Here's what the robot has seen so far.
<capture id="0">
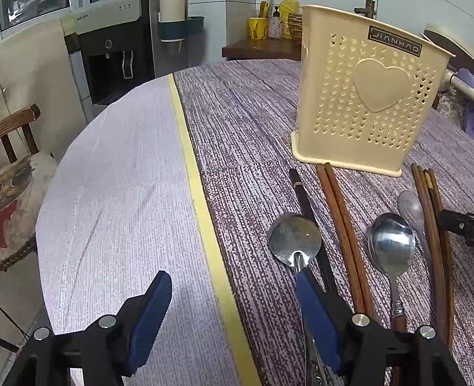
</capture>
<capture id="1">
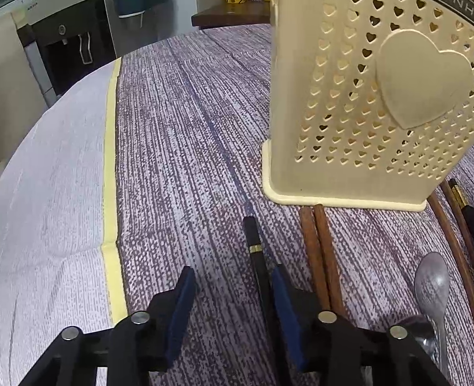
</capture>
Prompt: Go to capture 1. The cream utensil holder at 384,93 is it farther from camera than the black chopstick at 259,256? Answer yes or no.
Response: No

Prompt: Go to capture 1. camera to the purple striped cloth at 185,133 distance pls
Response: Depth: 20.1 centimetres.

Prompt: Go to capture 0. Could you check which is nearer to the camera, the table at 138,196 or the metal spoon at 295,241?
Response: It's the metal spoon.

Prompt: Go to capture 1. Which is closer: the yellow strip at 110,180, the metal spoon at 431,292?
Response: That would be the metal spoon.

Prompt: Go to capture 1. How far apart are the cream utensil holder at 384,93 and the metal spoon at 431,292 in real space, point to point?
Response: About 11.8 centimetres apart.

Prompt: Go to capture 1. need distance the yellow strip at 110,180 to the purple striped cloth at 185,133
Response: approx 7.4 centimetres

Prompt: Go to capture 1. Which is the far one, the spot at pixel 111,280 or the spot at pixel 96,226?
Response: It's the spot at pixel 96,226.

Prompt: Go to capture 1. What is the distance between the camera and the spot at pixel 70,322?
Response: Somewhere near 10.3 centimetres.

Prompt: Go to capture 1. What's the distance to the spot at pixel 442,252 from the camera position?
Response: It's 12.7 centimetres away.

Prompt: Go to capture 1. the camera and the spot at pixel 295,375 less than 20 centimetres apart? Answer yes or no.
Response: Yes

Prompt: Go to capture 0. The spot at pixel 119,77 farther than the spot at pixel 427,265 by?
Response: by 57.5 centimetres

